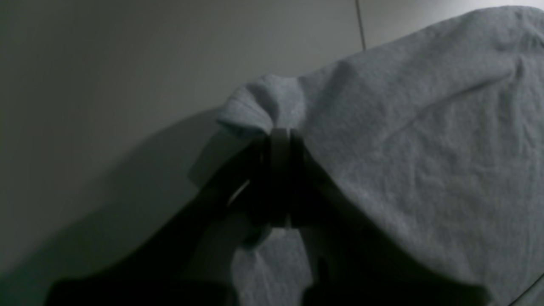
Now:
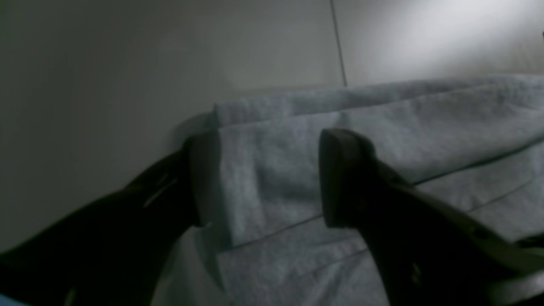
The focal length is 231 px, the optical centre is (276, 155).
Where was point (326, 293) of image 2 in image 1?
out of view
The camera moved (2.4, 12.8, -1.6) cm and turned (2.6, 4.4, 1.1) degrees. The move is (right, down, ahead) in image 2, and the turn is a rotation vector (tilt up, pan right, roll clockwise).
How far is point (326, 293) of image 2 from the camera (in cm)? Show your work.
In image 1: out of view, so can't triangulate
Estimated depth ~ 17.9 cm
